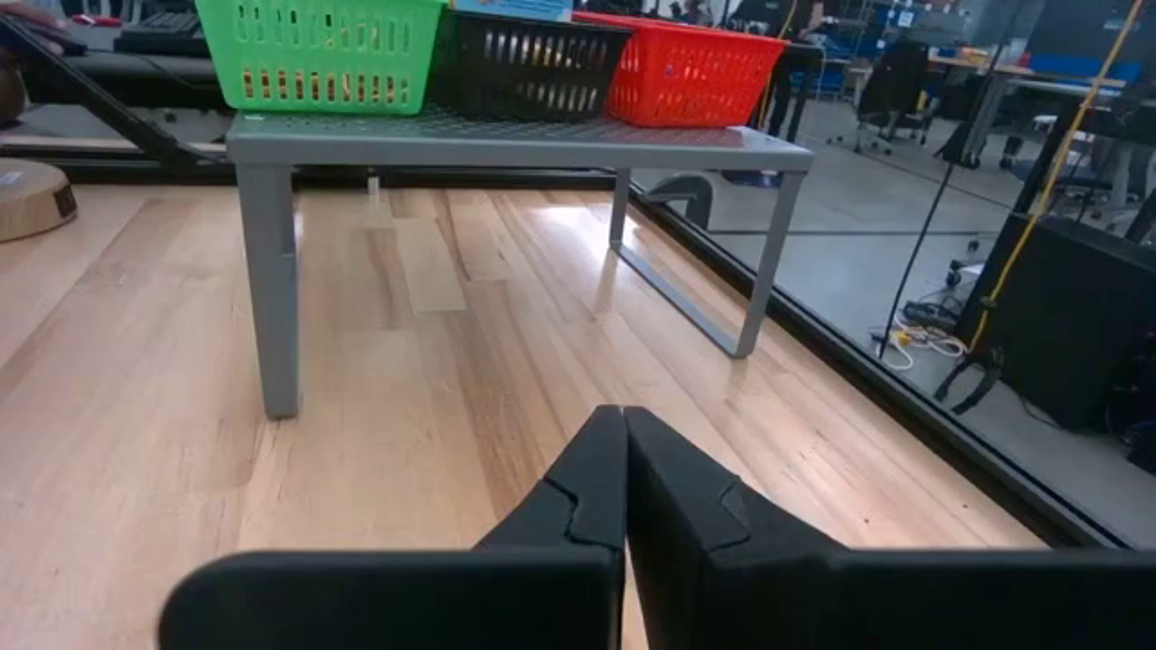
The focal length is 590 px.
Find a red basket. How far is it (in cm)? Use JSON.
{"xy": [692, 74], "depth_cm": 38.0}
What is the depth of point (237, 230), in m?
0.533
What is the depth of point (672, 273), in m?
0.556
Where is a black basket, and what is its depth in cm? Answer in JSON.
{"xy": [524, 69], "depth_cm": 33.5}
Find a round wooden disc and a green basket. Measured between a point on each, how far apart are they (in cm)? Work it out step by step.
Round wooden disc: pixel (38, 204), depth ≈ 48.0 cm
Green basket: pixel (311, 55), depth ≈ 27.4 cm
Difference in the image plane ≈ 32.2 cm
Depth difference = 48.0 - 27.4 = 20.6 cm
Total distance = √(difference in the image plane² + depth difference²) = √(32.2² + 20.6²) = 38.2 cm
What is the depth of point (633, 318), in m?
0.471
